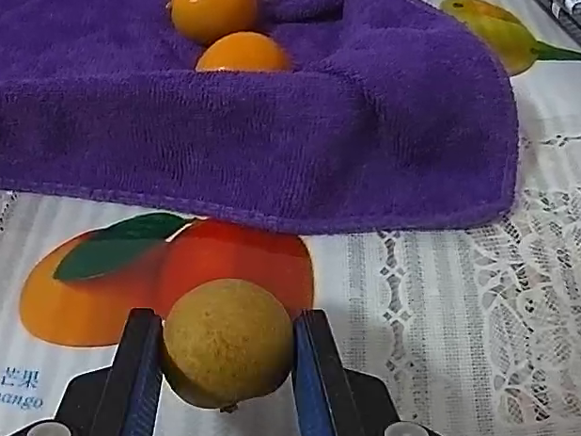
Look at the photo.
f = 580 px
teleop here, will the small round yellow fruit located at x=227, y=335 fit between the pads at 0.04 m open? Yes or no? Yes.
So how far away from us is the purple towel in this picture? 0.152 m.
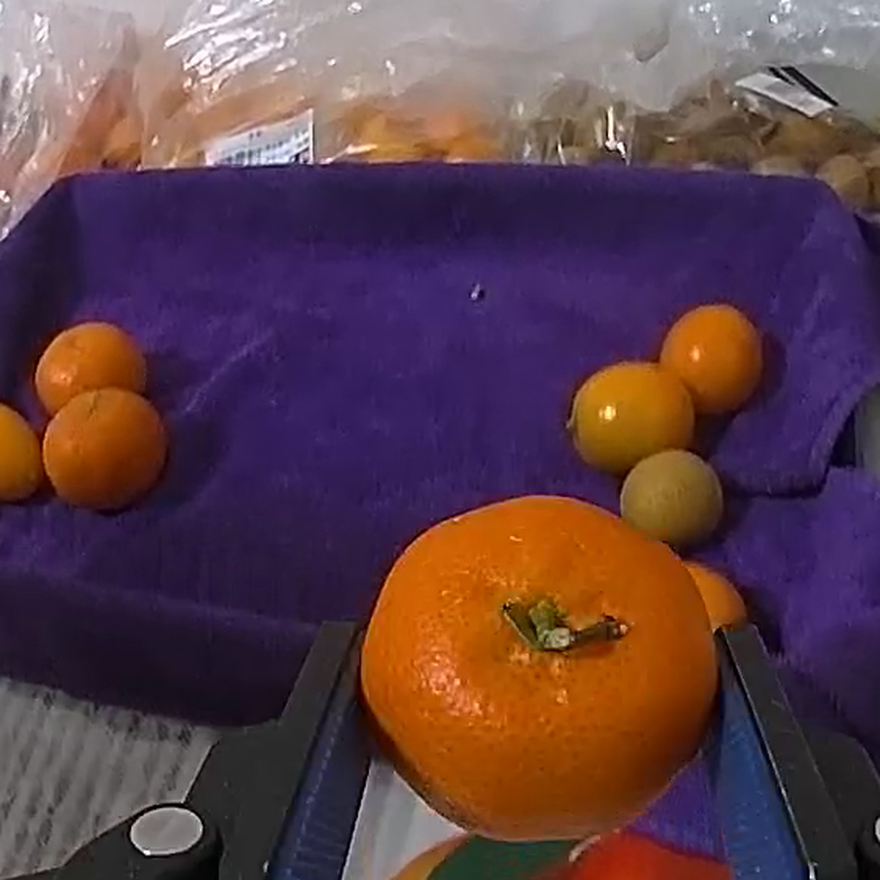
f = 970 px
teleop here, will the orange located at x=540, y=669 fit between the pads at 0.077 m open? Yes or no? Yes.
So how far away from us is the orange located at x=540, y=669 in this picture? 0.097 m.
